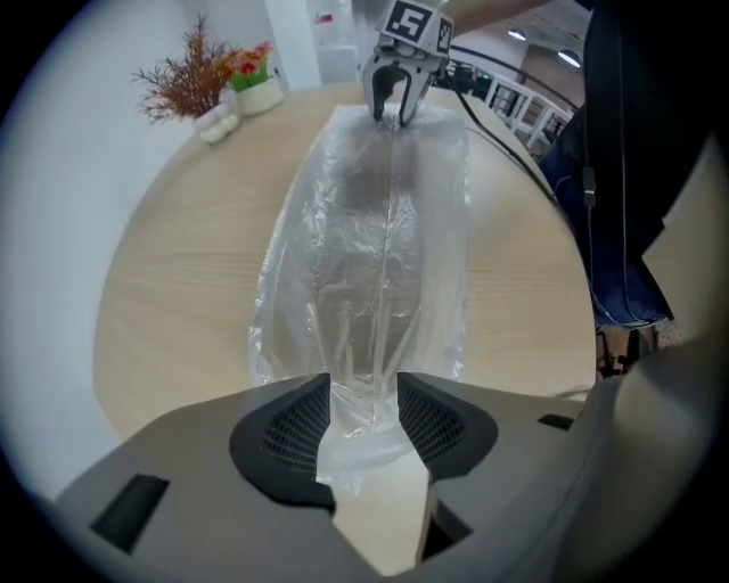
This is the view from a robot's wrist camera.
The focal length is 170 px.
**Question:** Tell me if the spot at 426,272 is farther away than the spot at 300,442.
**Answer:** Yes.

**Question:** Where along the depth axis is the spot at 360,288, counting from the camera? Tell me briefly.
**Answer:** It's 14.1 cm away.

**Question:** Out of the spot at 449,327 and the spot at 285,400, which one is the farther away? Tell me briefly.
**Answer:** The spot at 449,327, I'd say.

**Question:** what is distance between the spot at 300,442 and the spot at 260,194
Tell me briefly.
**Answer:** Close to 24.9 cm.

**Question:** I need to know which is nearer the camera, the spot at 260,194 or the spot at 349,360. Tell me briefly.
**Answer:** the spot at 349,360

